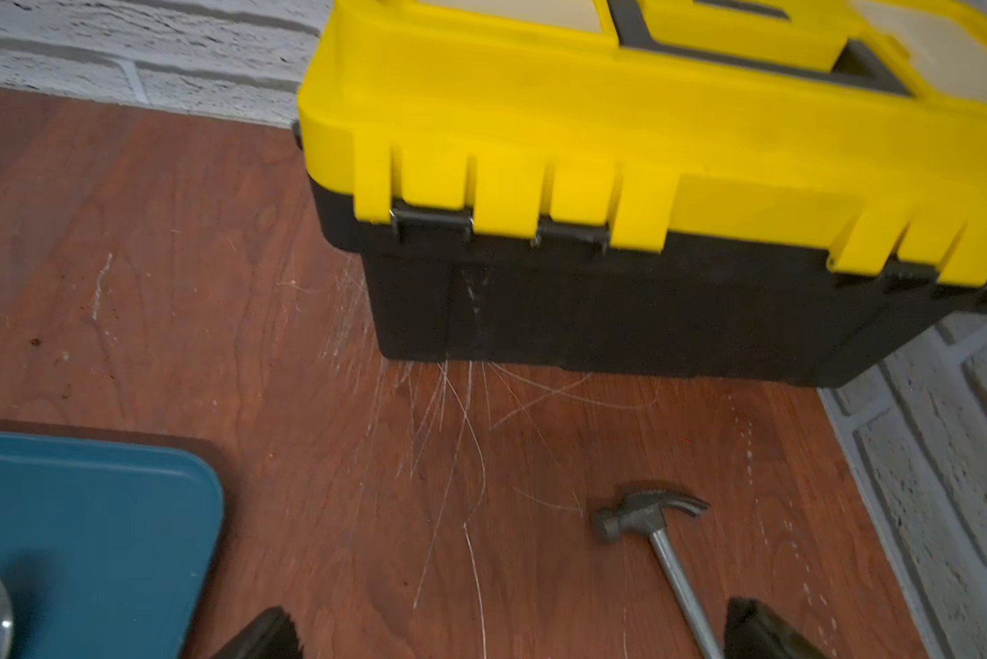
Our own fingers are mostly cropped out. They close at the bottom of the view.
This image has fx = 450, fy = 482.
Along the gripper's pointing direction, the blue tray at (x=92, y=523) lies ahead of the fingertips by 9.6 cm.
For the fingers to line up with the blue tray, the hand should shift 20.0 cm left.
